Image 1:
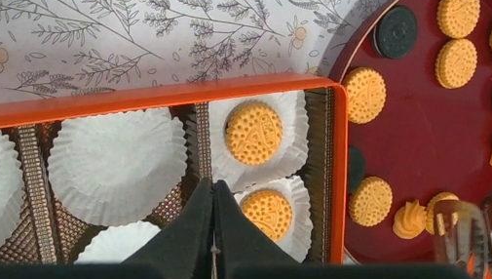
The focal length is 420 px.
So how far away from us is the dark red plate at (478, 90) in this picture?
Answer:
45.5 cm.
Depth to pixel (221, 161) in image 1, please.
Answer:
32.8 cm.
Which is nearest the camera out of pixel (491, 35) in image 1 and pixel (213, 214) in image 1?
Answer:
Pixel (213, 214) in image 1.
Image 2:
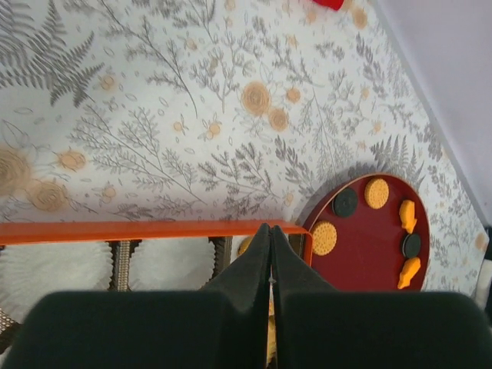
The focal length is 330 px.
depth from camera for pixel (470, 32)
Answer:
42.3 cm.
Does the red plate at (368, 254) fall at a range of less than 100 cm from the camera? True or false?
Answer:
True.
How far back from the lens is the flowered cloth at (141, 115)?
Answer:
35.1 cm.
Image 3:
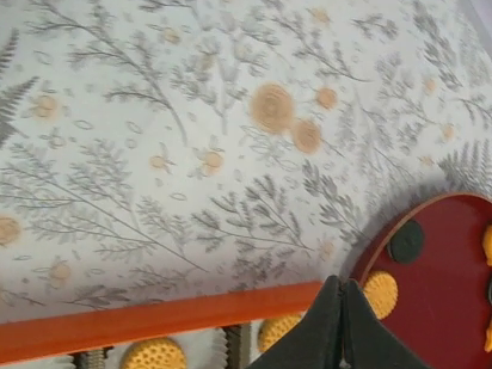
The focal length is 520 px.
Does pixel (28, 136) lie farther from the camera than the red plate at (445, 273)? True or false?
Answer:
False.
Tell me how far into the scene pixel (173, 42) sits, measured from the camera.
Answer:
38.8 cm.
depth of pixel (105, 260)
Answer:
37.9 cm.
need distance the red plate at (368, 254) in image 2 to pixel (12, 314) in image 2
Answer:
46.2 cm.
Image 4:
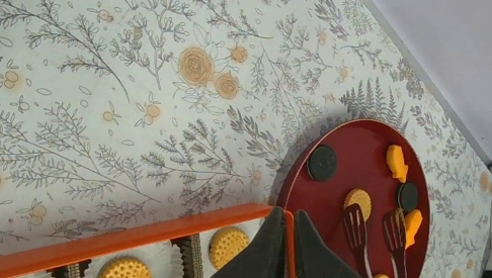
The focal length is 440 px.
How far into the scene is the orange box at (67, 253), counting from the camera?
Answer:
34.3 cm.
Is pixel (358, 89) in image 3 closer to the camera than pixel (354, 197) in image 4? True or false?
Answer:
True.
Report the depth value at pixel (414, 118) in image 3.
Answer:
50.5 cm.
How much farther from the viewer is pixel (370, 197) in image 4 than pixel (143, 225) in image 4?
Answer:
17.9 cm.
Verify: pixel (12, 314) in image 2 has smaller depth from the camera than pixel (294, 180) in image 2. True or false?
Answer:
True.
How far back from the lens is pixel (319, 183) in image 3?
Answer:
45.8 cm.
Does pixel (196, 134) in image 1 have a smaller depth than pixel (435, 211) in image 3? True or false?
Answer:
True.
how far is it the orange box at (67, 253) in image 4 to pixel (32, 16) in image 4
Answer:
19.3 cm.
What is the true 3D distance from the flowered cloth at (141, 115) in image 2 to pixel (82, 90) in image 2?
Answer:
5.6 cm.
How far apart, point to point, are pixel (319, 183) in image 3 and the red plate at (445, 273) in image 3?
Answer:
20.8 cm.
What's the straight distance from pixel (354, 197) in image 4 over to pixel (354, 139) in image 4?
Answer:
7.9 cm.
